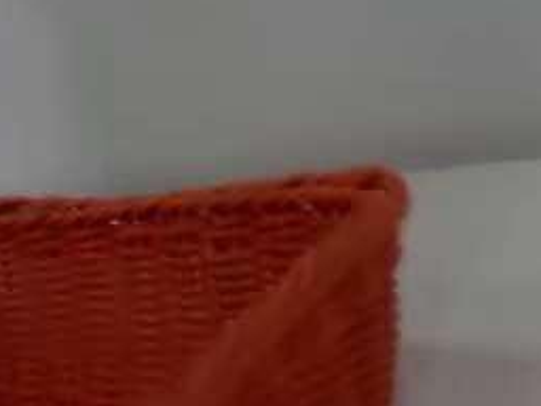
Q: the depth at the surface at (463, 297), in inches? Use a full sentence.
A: The depth of the surface at (463, 297) is 19.5in.
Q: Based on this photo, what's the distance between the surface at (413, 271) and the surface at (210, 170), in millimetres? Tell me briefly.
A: Straight-line distance, the surface at (413, 271) to the surface at (210, 170): 209mm.
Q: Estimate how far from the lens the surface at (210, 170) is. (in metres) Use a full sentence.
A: From the viewpoint of this photo, the surface at (210, 170) is 0.712m away.
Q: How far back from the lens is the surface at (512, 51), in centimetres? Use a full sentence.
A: The distance between the lens and the surface at (512, 51) is 59.4cm.
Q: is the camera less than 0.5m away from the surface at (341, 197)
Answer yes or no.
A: yes
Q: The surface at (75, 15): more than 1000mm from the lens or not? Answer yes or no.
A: no
